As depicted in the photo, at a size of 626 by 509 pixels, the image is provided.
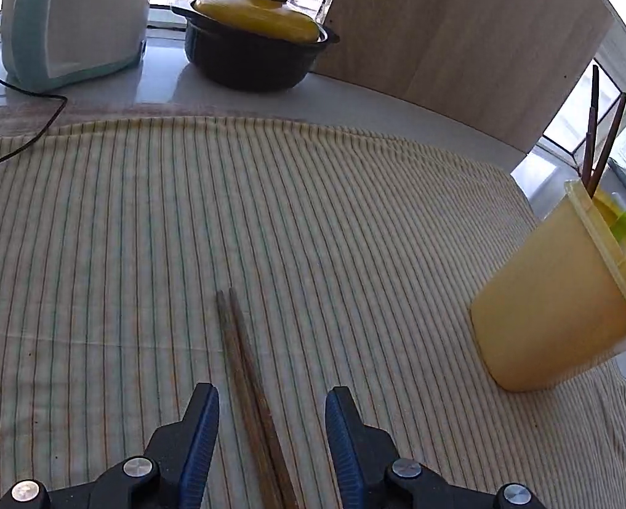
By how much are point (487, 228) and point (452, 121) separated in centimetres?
30.7

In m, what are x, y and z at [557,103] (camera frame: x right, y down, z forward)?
(0.525, -0.334, 0.640)

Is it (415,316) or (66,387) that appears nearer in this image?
(66,387)

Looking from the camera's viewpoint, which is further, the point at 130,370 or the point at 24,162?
the point at 24,162

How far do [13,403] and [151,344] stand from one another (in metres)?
0.081

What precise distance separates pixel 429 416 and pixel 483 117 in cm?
61.4

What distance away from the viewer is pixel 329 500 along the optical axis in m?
0.164

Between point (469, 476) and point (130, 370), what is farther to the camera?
point (469, 476)

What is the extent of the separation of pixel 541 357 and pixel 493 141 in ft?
1.868

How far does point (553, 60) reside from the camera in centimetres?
55.3

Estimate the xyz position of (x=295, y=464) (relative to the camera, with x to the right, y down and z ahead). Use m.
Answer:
(-0.007, 0.105, 0.170)

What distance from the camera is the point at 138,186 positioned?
0.794 feet

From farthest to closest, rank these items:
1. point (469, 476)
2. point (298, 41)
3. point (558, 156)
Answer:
point (558, 156), point (298, 41), point (469, 476)

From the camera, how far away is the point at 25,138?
22.1cm

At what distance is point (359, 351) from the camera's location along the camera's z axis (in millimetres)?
229

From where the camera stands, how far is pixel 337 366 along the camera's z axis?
21.6 centimetres

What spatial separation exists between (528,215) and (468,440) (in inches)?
15.19

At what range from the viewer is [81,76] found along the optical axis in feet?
0.975

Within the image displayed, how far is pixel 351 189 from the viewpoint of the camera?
1.093ft

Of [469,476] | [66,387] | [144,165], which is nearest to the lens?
[66,387]

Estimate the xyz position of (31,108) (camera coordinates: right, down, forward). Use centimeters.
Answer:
(-24.9, -14.5, 25.7)

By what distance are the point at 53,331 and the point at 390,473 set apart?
0.573 feet

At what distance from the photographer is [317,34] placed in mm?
390
